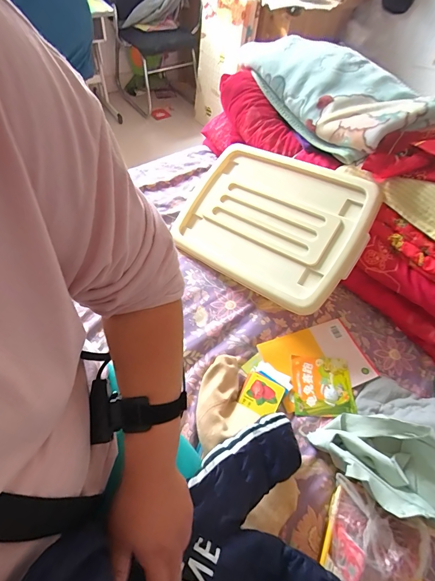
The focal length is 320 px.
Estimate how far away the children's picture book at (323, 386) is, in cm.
74.5
